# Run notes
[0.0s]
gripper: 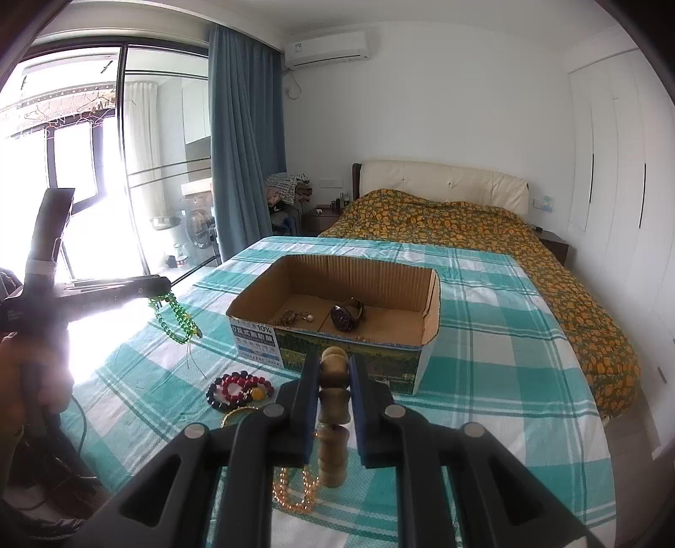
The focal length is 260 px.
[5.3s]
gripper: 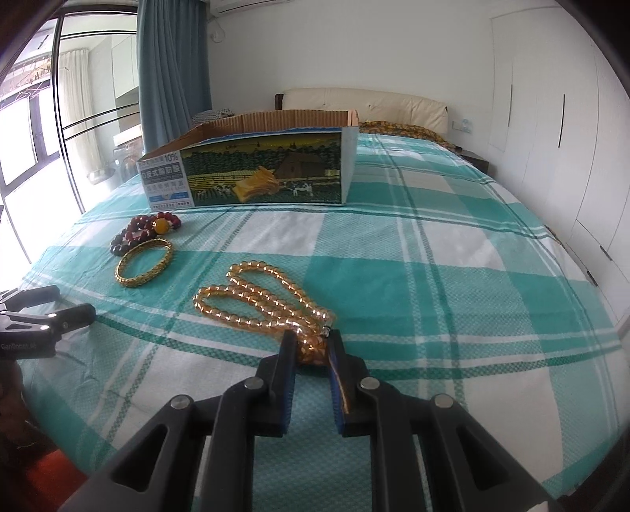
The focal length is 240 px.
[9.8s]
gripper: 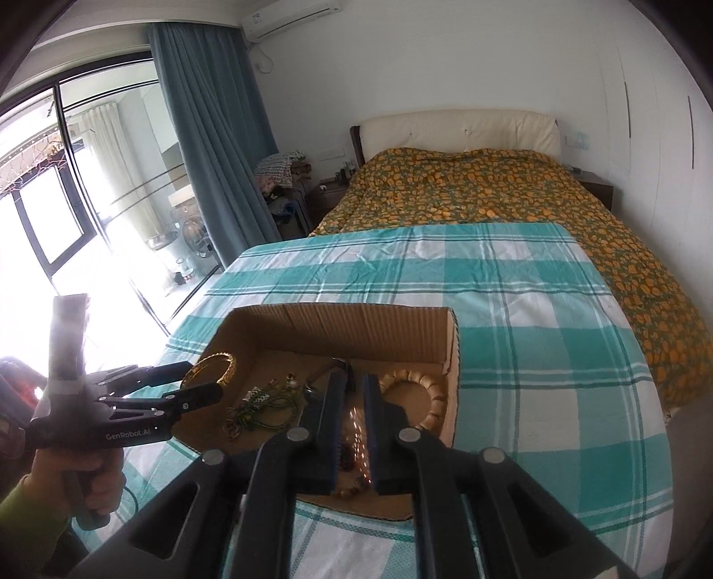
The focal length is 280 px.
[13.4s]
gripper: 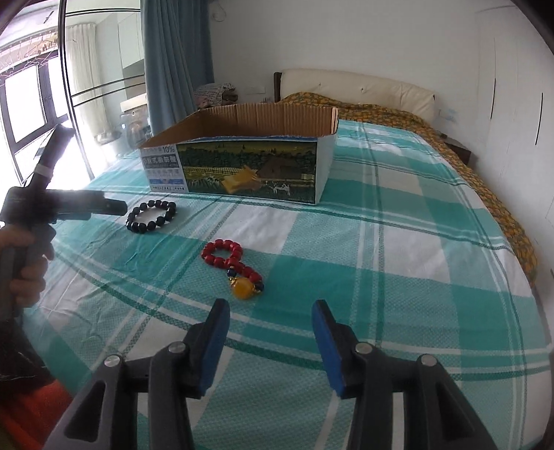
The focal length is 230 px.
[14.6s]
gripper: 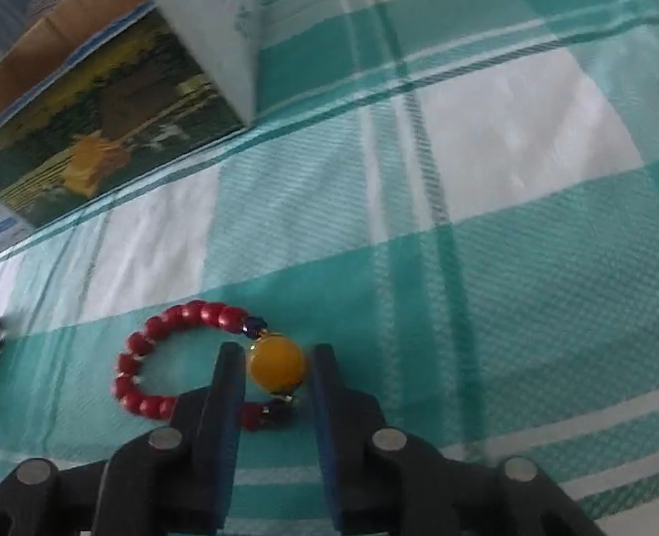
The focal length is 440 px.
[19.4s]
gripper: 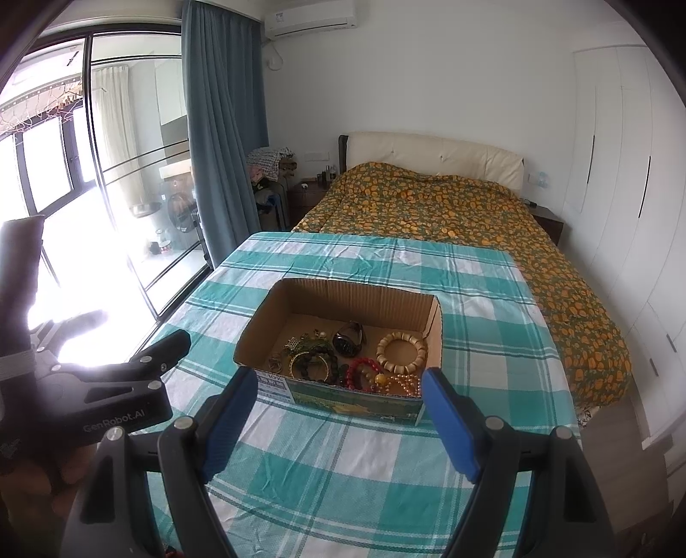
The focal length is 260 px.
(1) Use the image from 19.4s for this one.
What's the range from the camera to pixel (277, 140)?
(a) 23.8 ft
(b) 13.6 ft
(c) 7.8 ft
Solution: c
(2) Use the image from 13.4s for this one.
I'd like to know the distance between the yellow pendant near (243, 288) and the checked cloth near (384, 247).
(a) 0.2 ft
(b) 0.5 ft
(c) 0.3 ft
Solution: b
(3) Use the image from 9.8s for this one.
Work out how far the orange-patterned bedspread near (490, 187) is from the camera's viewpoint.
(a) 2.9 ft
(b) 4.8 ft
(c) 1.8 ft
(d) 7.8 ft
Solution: b
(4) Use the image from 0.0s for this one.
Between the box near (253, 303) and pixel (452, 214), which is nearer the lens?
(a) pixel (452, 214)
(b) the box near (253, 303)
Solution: b
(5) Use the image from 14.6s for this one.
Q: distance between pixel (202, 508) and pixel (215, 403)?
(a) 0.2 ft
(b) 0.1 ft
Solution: b
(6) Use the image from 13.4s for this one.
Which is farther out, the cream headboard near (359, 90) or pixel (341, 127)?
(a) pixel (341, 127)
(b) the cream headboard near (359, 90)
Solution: b
